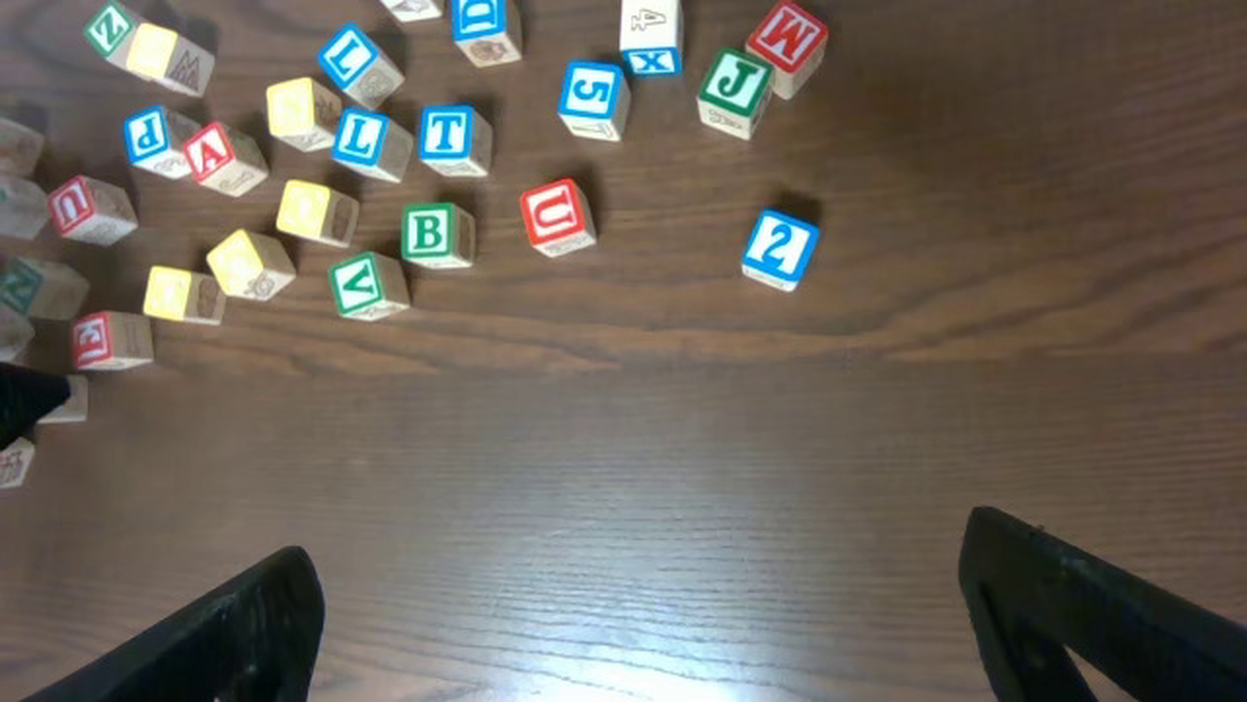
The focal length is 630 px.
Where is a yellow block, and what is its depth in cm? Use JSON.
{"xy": [166, 299], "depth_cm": 37.8}
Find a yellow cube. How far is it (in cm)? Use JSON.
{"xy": [248, 262], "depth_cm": 36.8}
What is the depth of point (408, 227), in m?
0.349
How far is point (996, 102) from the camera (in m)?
0.321
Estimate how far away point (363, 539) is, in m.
0.376
